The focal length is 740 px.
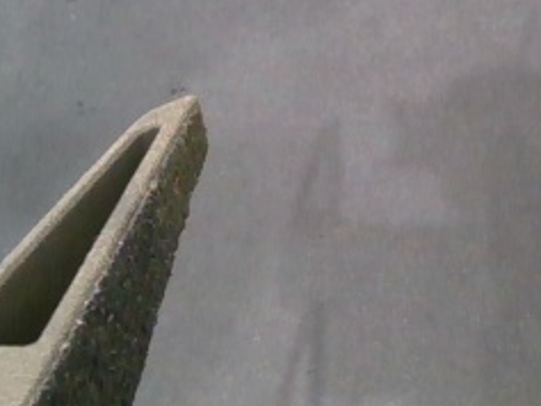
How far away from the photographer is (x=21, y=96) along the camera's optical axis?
0.278 metres

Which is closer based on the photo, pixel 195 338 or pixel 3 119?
pixel 195 338

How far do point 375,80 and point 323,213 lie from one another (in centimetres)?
4.9

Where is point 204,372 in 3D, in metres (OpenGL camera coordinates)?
(-0.018, -0.050, -0.232)

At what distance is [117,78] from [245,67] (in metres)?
0.045

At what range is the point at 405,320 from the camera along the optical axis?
0.729 feet

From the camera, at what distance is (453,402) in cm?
21.2

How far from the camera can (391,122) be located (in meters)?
0.242

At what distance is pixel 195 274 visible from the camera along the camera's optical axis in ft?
0.795

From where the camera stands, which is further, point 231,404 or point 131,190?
point 231,404

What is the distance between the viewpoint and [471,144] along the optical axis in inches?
9.18

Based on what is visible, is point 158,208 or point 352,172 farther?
point 352,172

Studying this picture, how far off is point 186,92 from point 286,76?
3.5 cm

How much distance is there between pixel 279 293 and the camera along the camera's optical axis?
23.4 cm

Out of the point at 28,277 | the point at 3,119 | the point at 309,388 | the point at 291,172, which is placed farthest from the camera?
the point at 3,119

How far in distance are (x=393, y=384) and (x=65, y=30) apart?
0.171 metres

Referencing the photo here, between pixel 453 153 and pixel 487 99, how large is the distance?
0.023m

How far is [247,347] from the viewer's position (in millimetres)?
231

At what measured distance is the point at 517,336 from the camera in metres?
0.212

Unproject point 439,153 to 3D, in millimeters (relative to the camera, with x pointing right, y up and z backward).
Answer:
(55, 16, -235)

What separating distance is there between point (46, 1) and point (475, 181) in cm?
17.1

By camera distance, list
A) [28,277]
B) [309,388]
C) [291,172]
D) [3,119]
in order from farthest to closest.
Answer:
[3,119] → [291,172] → [309,388] → [28,277]

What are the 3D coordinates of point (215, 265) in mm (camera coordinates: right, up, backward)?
(-16, -19, -241)
